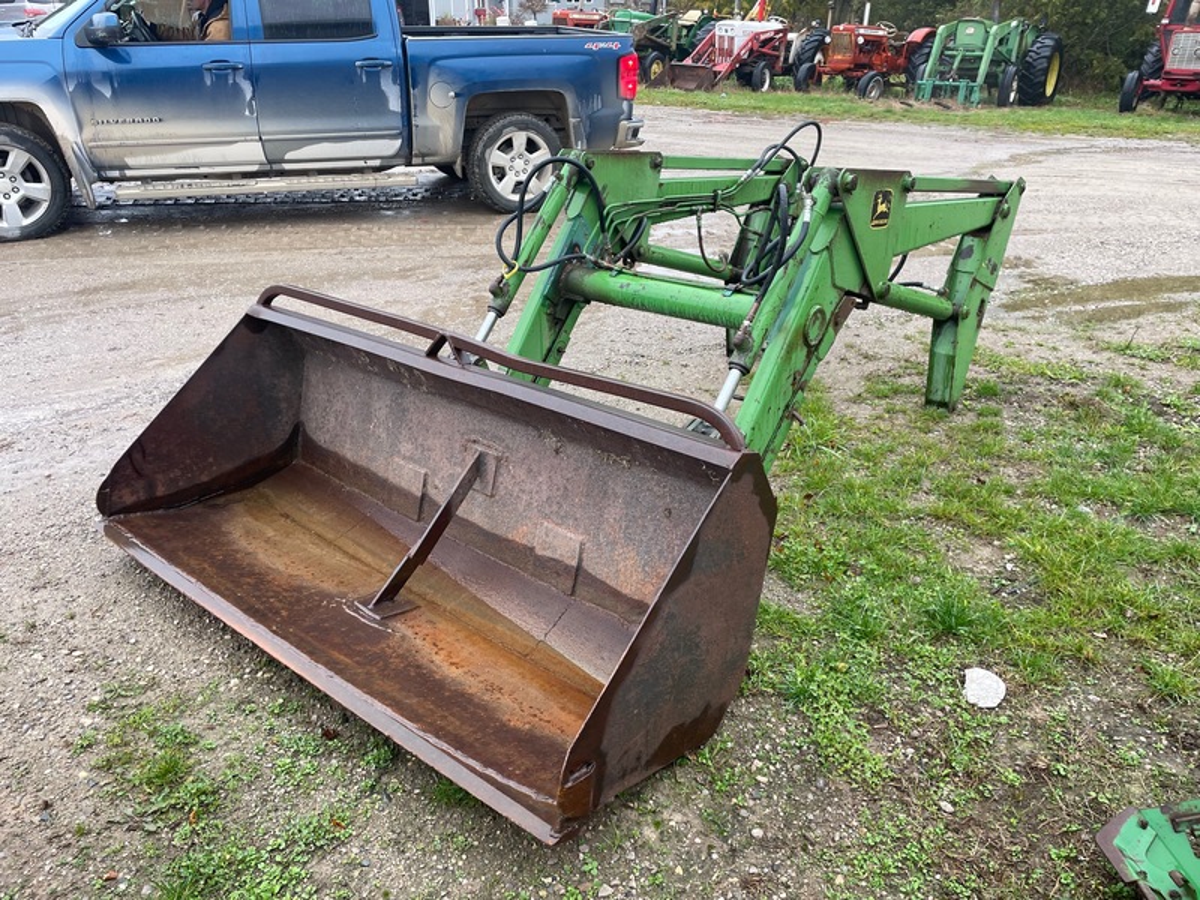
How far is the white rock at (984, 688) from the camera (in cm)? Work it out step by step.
Opposite edges: (962, 689), (1006, 688)
Physical size ~ 13.5 cm
Apparent size = sqrt((1006 - 962)**2 + (689 - 688)**2) = 44 px
Focal length ~ 980 px
Distance = focal length * physical size / apparent size = 980 * 13.5 / 44 = 300.7 cm
